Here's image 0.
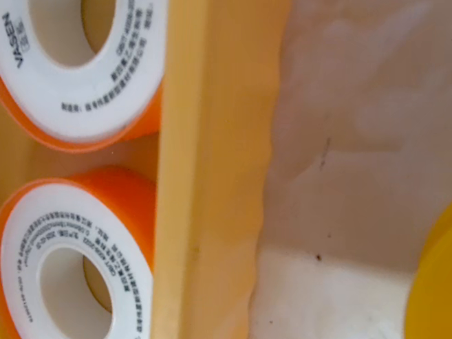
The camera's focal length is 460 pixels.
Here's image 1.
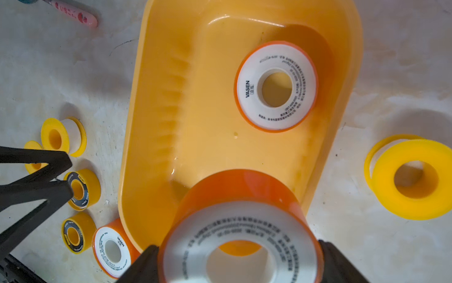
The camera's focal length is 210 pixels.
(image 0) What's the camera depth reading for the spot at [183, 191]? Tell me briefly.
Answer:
Approximately 7.2 cm.
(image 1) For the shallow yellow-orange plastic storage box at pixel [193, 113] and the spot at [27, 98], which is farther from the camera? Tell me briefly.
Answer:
The spot at [27, 98] sits farther back.
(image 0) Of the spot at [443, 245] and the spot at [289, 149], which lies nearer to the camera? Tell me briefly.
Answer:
I'd say the spot at [443, 245].
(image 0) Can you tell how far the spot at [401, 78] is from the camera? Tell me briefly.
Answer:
Approximately 11.4 cm.
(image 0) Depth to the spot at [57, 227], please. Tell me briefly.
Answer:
Maybe 13.2 cm.
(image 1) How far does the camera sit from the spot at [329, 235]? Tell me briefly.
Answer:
Approximately 19.8 cm.
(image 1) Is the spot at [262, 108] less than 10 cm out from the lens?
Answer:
No
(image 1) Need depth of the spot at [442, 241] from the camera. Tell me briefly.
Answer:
The camera is 16.3 cm from the spot at [442, 241].
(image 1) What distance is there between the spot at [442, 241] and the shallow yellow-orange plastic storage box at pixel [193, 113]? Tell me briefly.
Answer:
Estimated: 25.4 cm.
